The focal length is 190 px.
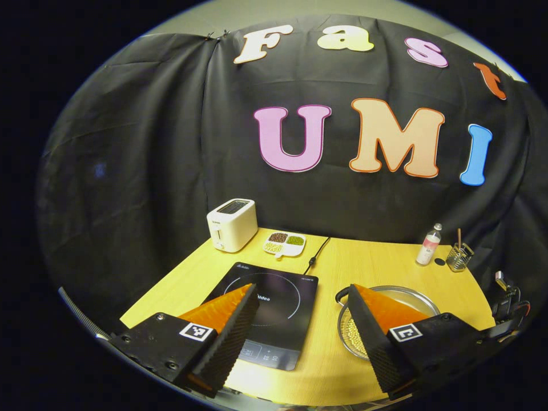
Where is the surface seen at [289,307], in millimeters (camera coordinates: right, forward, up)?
(25, 358, -267)

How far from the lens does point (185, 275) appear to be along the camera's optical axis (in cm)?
52.2

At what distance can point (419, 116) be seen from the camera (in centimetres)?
39.1

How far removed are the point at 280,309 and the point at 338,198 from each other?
474mm

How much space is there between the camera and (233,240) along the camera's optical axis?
63.6 centimetres

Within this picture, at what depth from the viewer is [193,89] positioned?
65.7 cm

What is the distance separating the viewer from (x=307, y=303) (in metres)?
0.370

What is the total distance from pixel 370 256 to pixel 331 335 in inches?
14.93

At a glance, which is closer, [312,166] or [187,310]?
[187,310]

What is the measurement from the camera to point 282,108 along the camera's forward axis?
0.601m

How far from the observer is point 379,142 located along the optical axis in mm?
492

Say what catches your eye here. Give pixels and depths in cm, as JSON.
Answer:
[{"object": "bottle", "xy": [428, 244], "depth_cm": 42.6}, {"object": "small divided dish", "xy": [284, 244], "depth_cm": 67.1}, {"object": "toaster", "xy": [232, 224], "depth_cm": 61.7}, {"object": "induction cooktop", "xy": [275, 314], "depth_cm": 34.1}]

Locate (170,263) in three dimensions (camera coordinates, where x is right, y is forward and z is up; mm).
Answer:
(-532, 765, -315)

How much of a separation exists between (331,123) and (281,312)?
0.654 metres

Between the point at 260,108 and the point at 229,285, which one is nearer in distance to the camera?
the point at 229,285

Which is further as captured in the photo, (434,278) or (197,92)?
(197,92)

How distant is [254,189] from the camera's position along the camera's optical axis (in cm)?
77.6

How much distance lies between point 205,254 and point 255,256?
0.645 ft
